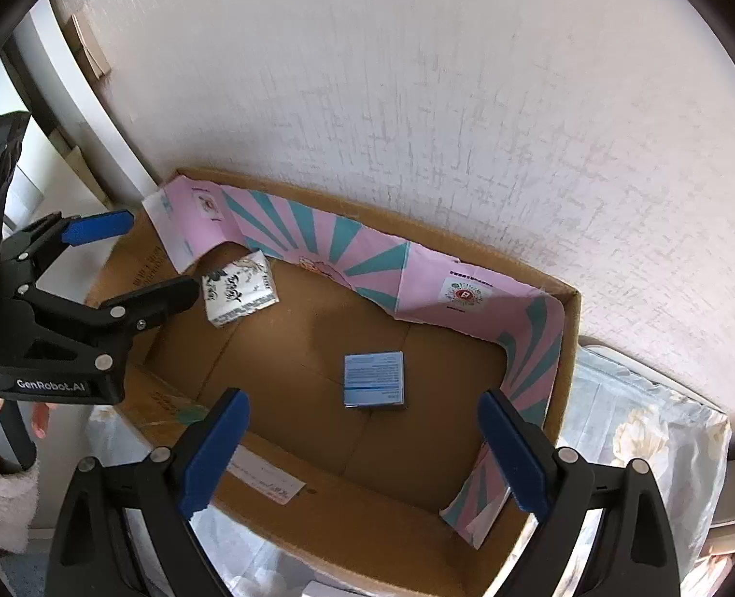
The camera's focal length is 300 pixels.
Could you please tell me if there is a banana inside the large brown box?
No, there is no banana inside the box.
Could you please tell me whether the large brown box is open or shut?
It is open
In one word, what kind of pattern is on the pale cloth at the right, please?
Floral
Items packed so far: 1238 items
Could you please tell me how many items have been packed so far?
1238 items
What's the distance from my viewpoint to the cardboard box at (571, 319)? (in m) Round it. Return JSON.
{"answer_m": 0.12}
